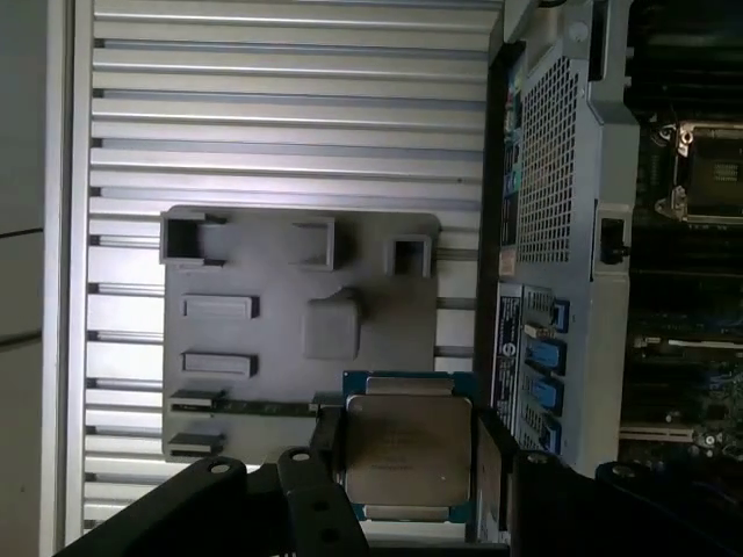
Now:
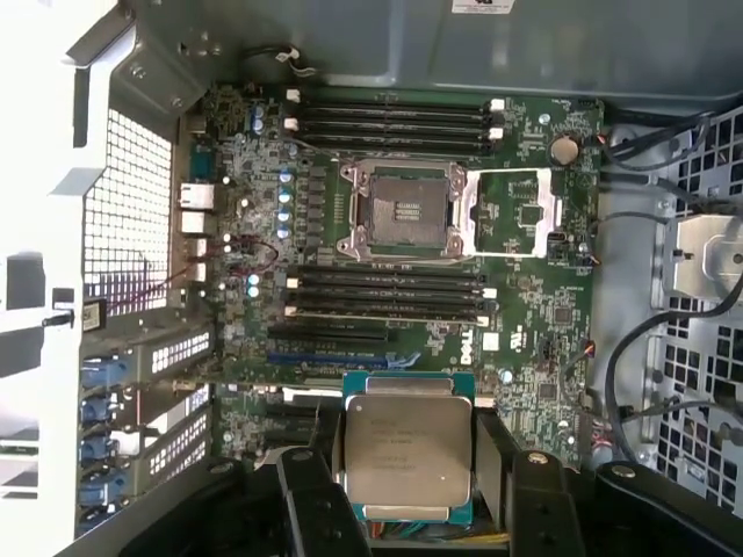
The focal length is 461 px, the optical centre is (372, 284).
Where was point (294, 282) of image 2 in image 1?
hidden
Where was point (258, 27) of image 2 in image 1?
out of view
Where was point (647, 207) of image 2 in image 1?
out of view
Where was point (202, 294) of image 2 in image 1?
hidden
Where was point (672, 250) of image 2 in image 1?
out of view
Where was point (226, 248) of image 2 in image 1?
hidden
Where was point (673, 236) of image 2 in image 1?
out of view
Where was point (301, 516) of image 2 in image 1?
on the gripper
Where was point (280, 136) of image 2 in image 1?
hidden
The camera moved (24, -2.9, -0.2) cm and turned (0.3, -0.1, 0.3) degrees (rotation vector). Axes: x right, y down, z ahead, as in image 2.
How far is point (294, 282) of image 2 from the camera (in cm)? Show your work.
Match in image 1: hidden, so can't triangulate
Depth by eye ~ 33.0 cm
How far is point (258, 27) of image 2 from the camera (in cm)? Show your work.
Match in image 1: out of view, so can't triangulate
Depth by eye ~ 26.7 cm
